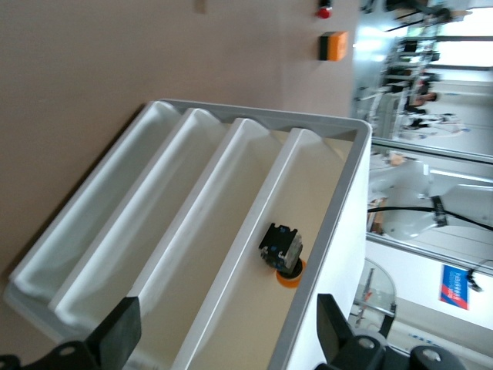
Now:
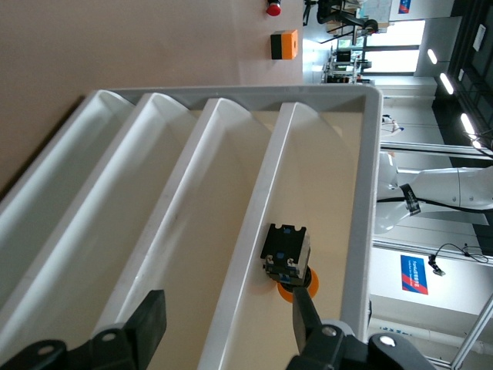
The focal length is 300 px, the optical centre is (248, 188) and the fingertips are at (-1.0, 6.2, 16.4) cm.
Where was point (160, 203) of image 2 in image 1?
[189, 198]
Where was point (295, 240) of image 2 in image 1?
[287, 238]
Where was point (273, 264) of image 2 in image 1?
[268, 254]
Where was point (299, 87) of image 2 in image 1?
[307, 116]
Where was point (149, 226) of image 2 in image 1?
[179, 214]
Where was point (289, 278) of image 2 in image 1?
[280, 267]
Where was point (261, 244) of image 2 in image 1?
[260, 238]
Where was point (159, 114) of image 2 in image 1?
[198, 124]
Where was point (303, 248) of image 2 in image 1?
[292, 245]
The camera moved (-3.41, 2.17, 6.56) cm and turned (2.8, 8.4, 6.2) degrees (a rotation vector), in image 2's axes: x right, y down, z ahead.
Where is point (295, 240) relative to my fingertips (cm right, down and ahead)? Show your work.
Same point in image 1: (287, 238)
Lens distortion: small
With the camera's turn undone = (287, 238) rotated by (-2.8, -8.4, -6.2) degrees = (249, 251)
Parallax in x = 249 − 295 = -46 px
Pixels from centre = 249 − 248 = 1 px
Depth = (focal length × move right − pixels from centre × move ahead) / parallax = (300 × (-3.41) − 1 × 6.56) / (-46) = (-1023 − 6.56) / (-46) = -1029.56 / (-46) = 22.4 cm
Right of the camera = (x − centre x) × depth / focal length = (295 − 248) × 22.4 / 300 = 3.5 cm
Down from the camera = (y − centre y) × depth / focal length = (240 − 188) × 22.4 / 300 = 3.9 cm
From the fingertips = (right, down, depth) − fingertips = (3.5, 3.9, 22.4) − (-1.0, 6.2, 16.4) = (4.5, -2.3, 6.0) cm
Would the fingertips close on that exact spot? no
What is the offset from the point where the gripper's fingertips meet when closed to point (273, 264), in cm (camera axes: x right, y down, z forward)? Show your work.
Same point in image 1: (268, 254)
Lens distortion: small
With the camera's turn undone = (268, 254) rotated by (-2.8, -8.4, -6.2) degrees = (232, 269)
Parallax in x = 232 − 273 = -41 px
Pixels from centre = 232 − 248 = -16 px
Depth = (focal length × move right − pixels from centre × move ahead) / parallax = (300 × (-3.41) − (-16) × 6.56) / (-41) = (-1023 − (-104.96)) / (-41) = -918.04 / (-41) = 22.4 cm
Right of the camera = (x − centre x) × depth / focal length = (273 − 248) × 22.4 / 300 = 1.9 cm
Down from the camera = (y − centre y) × depth / focal length = (264 − 188) × 22.4 / 300 = 5.7 cm
From the fingertips = (right, down, depth) − fingertips = (1.9, 5.7, 22.4) − (-1.0, 6.2, 16.4) = (2.9, -0.5, 6.0) cm
Would the fingertips close on that exact spot? no
